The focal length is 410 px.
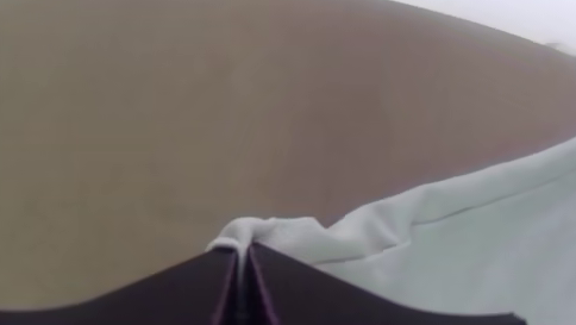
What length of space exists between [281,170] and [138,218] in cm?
6.7

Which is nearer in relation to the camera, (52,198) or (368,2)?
(52,198)

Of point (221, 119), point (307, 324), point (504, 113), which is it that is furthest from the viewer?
point (504, 113)

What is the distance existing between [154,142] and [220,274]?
10.9 centimetres

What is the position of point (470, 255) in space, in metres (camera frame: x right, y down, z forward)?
(0.099, 0.050, 0.203)

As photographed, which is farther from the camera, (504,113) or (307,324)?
(504,113)

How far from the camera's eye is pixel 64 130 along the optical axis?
16.2 cm

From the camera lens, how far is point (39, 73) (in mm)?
166

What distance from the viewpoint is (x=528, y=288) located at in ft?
0.688

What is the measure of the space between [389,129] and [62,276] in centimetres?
17.2

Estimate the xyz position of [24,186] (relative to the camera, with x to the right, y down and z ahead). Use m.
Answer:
(-0.112, 0.011, 0.149)

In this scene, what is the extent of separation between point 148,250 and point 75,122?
0.066 metres

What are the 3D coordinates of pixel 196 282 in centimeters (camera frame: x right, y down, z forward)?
(-1.7, 2.3, 7.4)

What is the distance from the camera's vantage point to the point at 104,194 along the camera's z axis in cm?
15.9

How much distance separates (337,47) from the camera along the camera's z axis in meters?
0.221

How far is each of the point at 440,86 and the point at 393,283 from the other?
12.2 centimetres

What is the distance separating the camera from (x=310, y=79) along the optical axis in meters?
0.208

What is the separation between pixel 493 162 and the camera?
0.755 feet

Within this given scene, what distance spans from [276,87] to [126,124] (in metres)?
0.075

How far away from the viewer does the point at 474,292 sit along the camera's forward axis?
0.645 ft

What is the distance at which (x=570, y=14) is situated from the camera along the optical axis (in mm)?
553

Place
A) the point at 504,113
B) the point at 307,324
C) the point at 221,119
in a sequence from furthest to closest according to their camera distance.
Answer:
1. the point at 504,113
2. the point at 221,119
3. the point at 307,324

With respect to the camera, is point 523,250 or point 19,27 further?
point 523,250
